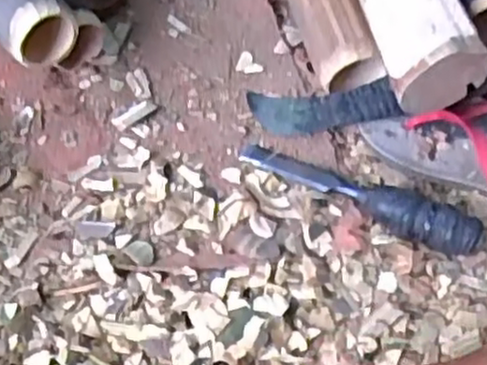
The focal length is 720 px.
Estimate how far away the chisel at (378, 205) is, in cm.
59.5
